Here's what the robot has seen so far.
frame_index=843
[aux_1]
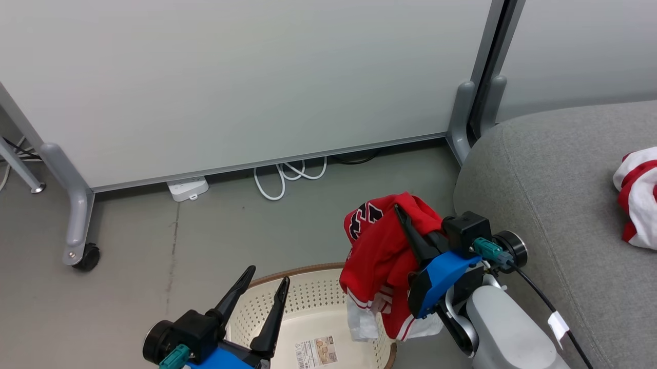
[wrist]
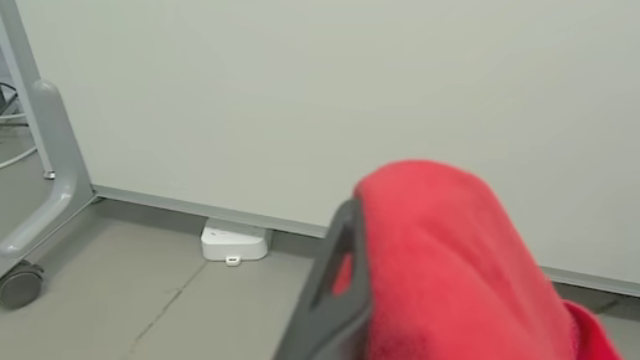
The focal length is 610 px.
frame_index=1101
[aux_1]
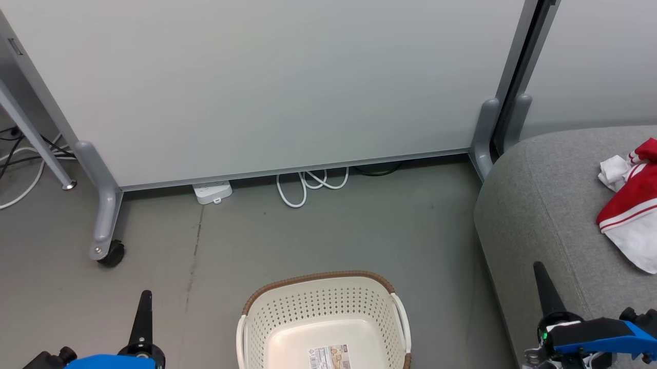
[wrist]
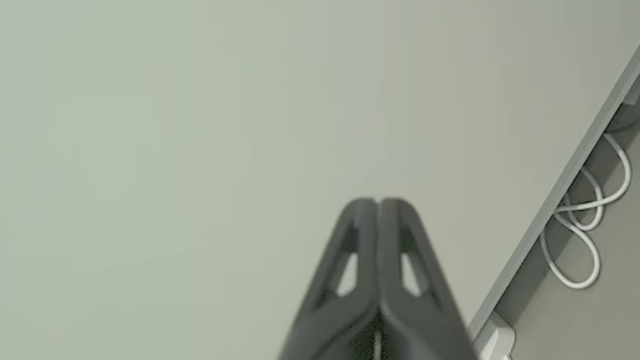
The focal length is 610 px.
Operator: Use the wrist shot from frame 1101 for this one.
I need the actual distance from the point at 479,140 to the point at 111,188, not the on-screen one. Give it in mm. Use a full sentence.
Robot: As the crow flies, the point at 479,140 to the point at 111,188 is 440mm.
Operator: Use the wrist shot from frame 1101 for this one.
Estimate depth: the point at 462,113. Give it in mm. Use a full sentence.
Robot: The point at 462,113 lies at roughly 703mm from the camera.
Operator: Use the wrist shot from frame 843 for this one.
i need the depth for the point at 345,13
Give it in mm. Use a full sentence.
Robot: The point at 345,13 has a depth from the camera of 617mm.
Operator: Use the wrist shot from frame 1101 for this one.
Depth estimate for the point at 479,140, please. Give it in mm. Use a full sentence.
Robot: Judging by eye, the point at 479,140 is 720mm from the camera.
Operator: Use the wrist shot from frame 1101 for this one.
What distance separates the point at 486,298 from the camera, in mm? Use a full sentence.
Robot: In camera coordinates, the point at 486,298 has a depth of 839mm.
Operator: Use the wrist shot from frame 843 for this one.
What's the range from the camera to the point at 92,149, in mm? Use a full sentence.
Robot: The estimated depth of the point at 92,149 from the camera is 874mm.
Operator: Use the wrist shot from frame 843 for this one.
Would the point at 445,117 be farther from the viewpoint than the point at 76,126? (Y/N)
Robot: N
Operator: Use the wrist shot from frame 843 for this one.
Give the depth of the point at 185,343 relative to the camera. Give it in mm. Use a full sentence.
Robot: The z-distance from the camera to the point at 185,343 is 754mm.
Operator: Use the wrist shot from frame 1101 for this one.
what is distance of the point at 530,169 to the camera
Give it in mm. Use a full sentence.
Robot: The point at 530,169 has a depth from the camera of 742mm.
